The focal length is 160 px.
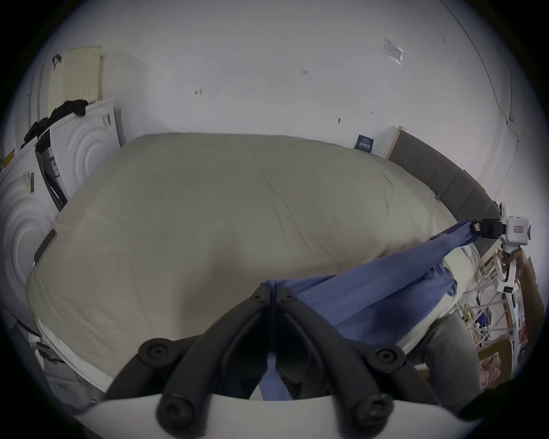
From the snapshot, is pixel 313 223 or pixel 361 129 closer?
pixel 313 223

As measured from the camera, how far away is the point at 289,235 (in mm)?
347

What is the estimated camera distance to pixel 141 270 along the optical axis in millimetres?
221

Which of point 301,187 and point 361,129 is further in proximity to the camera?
point 361,129

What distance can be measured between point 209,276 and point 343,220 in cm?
35.0

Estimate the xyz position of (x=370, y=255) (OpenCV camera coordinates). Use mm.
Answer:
(227, 85, 336)

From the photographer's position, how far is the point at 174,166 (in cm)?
48.9

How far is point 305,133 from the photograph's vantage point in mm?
1036

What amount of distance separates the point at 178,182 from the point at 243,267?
34.2 centimetres

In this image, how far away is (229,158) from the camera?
581mm

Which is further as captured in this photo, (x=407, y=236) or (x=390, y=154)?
(x=390, y=154)

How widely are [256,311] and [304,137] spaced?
119.2cm

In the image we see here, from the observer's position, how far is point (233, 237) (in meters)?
0.318

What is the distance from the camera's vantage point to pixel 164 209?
1.110 feet

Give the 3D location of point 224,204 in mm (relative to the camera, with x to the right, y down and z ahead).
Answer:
(-125, -38, 384)

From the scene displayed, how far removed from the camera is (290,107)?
0.894 meters

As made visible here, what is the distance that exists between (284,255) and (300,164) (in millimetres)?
454

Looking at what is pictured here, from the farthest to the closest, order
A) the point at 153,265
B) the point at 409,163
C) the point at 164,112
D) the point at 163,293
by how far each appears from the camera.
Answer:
the point at 409,163, the point at 164,112, the point at 153,265, the point at 163,293

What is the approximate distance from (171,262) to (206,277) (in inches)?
2.91

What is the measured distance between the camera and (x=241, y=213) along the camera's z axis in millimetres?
370

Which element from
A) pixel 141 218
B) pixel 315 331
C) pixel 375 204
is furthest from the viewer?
pixel 375 204

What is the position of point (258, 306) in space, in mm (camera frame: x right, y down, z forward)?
(-9, 48, 81)

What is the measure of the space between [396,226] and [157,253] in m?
0.659
